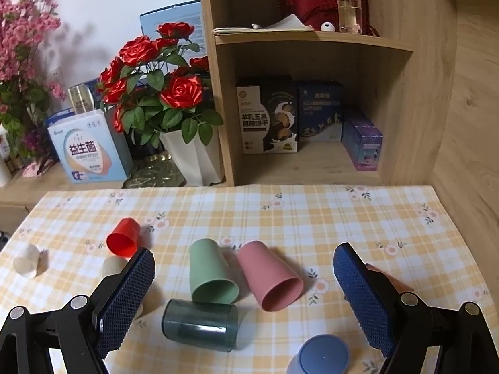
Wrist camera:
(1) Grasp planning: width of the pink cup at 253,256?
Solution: 6.1 centimetres.
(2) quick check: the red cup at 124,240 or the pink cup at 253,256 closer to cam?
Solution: The pink cup.
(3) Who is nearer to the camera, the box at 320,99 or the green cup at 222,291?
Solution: The green cup.
